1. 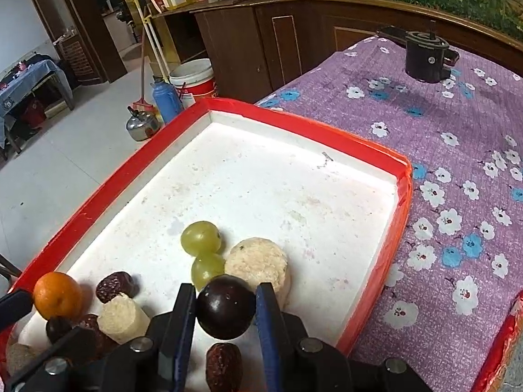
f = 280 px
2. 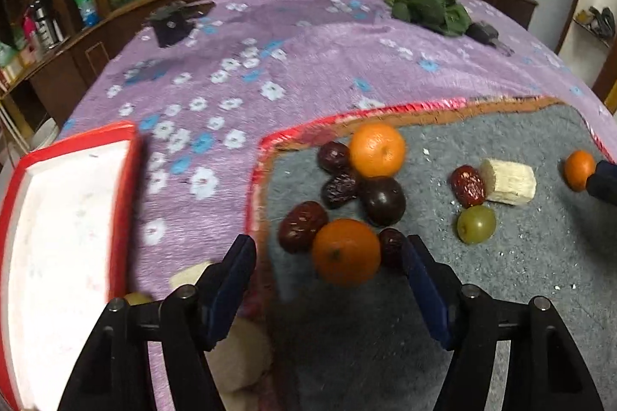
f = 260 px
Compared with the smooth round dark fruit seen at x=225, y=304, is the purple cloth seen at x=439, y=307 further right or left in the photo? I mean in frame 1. right
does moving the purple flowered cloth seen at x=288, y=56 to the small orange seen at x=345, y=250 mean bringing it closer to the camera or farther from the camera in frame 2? closer
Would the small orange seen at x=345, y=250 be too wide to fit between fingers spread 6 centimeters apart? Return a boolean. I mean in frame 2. False
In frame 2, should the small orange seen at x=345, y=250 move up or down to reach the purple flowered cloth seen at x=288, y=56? up
